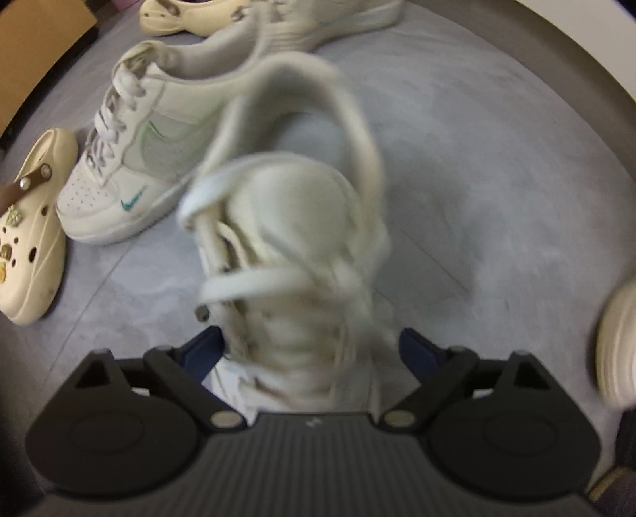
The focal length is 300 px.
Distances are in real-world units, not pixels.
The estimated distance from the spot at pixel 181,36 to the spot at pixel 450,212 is 43.8 cm.
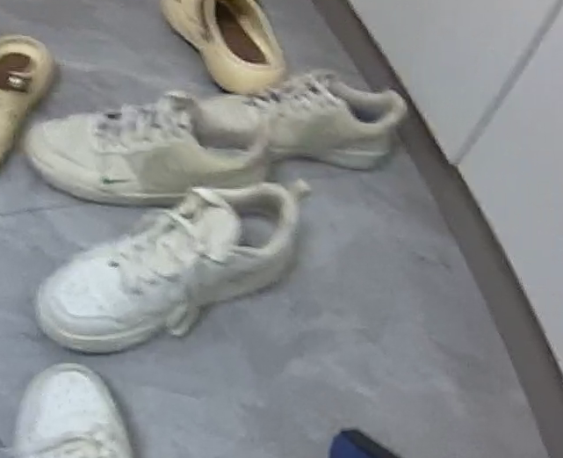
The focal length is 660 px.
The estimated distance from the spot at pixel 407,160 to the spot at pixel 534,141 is 25.5 cm.
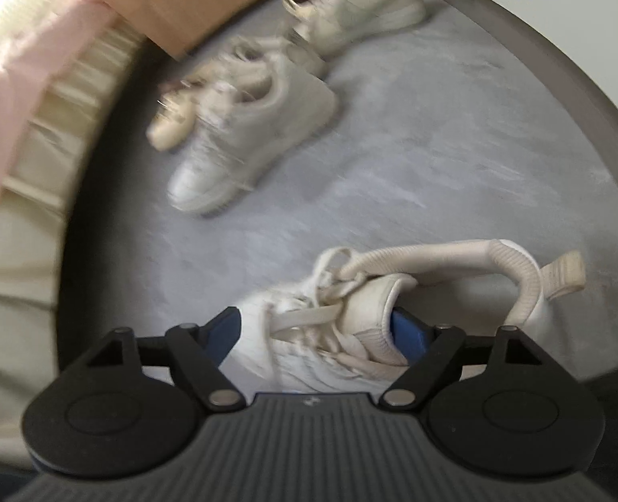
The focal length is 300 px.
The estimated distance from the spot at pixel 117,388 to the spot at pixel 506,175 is 31.3 cm.
